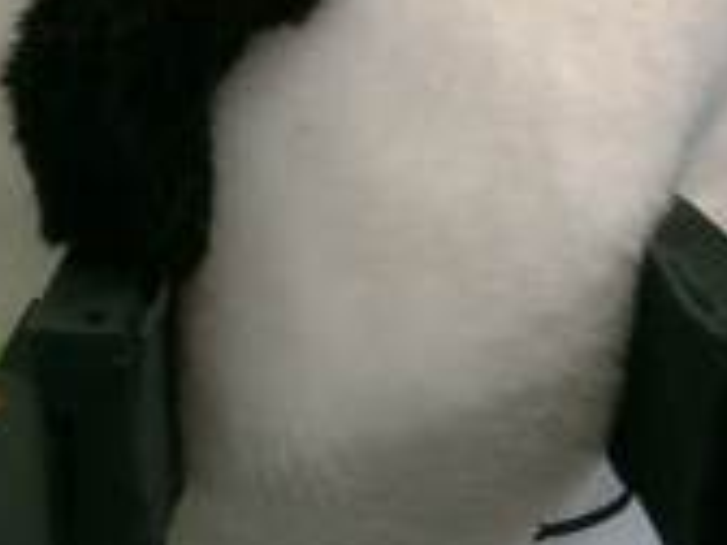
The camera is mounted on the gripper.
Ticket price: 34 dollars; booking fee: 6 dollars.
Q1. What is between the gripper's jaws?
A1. A furry, plush-like object is between the jaws.

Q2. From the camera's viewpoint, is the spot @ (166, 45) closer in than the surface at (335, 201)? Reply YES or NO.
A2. YES

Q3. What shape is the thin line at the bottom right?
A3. A gentle curve

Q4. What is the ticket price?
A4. 34 dollars

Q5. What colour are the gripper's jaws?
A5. The jaws are a very dark greenish grey, nearly black.

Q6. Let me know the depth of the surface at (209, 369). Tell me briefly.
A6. Somewhere near 0.095 m.

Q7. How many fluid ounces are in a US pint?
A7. There are 16 US fluid ounces in a US pint.

